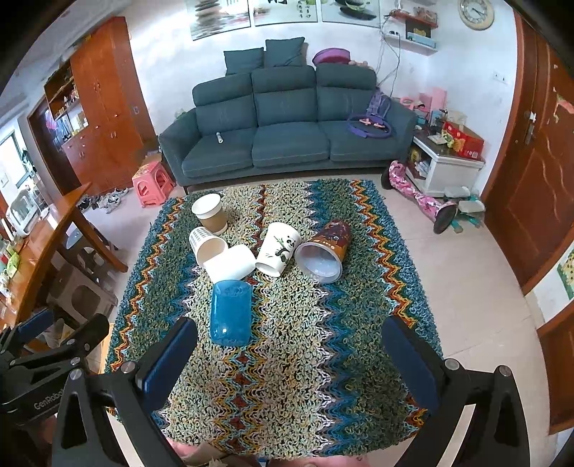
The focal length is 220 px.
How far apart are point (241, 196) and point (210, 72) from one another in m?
1.947

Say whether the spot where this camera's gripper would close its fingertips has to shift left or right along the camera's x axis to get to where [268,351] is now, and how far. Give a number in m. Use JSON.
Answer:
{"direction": "left", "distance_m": 0.036}

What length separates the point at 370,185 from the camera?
60.3 centimetres

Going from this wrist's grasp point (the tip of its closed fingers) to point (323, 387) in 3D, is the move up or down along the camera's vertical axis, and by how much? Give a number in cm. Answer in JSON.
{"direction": "down", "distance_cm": 16.4}

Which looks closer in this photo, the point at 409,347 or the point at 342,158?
the point at 409,347

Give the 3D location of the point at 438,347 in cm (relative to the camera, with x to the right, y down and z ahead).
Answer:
(25.9, 16.3, 29.8)

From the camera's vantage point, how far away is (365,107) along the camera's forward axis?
1.617m

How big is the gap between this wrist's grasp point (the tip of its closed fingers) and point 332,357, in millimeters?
235

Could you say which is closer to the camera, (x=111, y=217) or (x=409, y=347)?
(x=409, y=347)

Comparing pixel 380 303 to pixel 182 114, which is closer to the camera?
pixel 380 303

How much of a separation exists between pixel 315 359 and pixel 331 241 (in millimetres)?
196

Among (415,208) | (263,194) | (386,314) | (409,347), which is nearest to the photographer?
(409,347)

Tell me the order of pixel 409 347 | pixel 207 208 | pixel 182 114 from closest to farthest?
1. pixel 409 347
2. pixel 207 208
3. pixel 182 114

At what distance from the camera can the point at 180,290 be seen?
1.377 ft

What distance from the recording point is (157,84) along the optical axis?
1.492m

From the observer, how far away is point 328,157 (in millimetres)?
1492

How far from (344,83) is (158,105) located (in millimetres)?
1932

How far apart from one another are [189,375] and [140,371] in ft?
1.026

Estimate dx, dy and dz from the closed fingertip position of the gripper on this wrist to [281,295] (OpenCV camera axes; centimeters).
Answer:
(-1.8, 3.9, 26.8)

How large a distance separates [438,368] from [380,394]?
278 millimetres

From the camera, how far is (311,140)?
4.826 feet

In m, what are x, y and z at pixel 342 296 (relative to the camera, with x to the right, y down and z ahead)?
(0.094, 0.077, 0.388)

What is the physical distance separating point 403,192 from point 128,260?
84.85 inches

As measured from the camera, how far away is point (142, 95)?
1523 mm

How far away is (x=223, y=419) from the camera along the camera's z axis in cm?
26.0

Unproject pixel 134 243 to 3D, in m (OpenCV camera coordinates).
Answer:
(-1.274, -0.084, 1.490)

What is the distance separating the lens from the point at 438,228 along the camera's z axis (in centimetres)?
128.2
